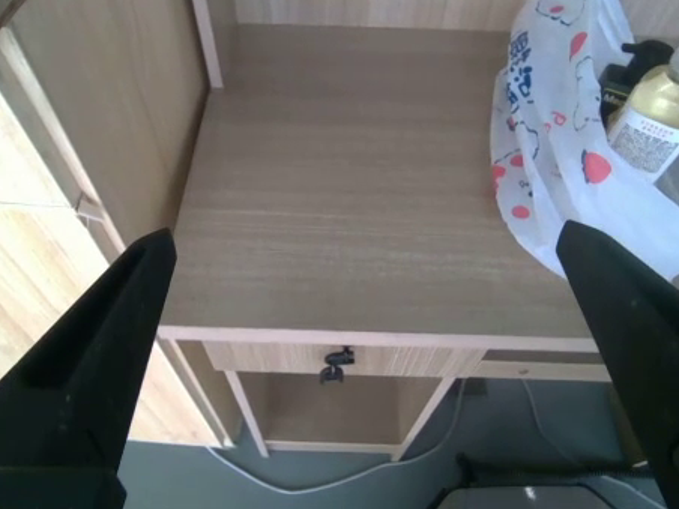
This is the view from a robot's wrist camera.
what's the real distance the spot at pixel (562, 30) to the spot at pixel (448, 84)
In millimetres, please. 164mm
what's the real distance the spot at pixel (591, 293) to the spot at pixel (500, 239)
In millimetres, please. 403mm
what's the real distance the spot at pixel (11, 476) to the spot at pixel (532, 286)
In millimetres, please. 472mm
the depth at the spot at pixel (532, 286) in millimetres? 478mm
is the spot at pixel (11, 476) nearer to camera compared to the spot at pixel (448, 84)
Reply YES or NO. YES
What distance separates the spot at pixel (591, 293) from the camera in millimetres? 118mm
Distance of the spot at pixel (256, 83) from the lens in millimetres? 625mm
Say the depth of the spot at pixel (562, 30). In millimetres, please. 504mm
